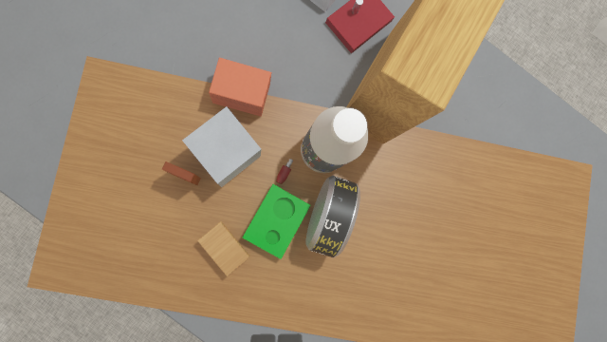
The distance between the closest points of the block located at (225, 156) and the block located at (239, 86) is 1.3 centimeters.
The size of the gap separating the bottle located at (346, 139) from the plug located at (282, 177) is 1.2 centimeters.
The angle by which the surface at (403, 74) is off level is 0°.
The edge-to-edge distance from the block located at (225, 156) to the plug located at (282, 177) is 2.8 centimeters.
